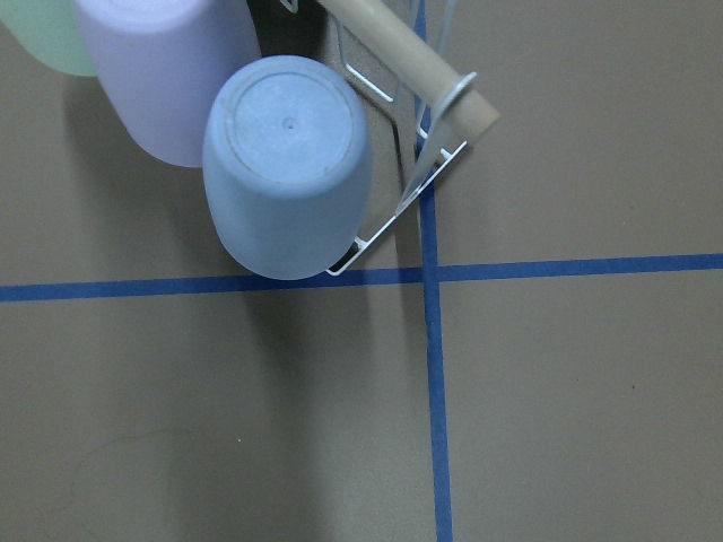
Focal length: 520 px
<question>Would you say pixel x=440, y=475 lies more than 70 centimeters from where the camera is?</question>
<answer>nope</answer>
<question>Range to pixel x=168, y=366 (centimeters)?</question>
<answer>From the lens, pixel x=168, y=366 is about 33.0 centimeters away.</answer>
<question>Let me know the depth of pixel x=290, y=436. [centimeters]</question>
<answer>Pixel x=290, y=436 appears at a camera distance of 32.9 centimeters.</answer>
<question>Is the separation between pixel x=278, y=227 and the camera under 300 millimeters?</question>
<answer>yep</answer>
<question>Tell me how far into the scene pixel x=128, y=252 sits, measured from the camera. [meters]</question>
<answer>Pixel x=128, y=252 is at a depth of 0.333 meters.</answer>
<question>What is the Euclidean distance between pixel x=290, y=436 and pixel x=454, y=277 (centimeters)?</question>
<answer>Pixel x=290, y=436 and pixel x=454, y=277 are 14.6 centimeters apart.</answer>
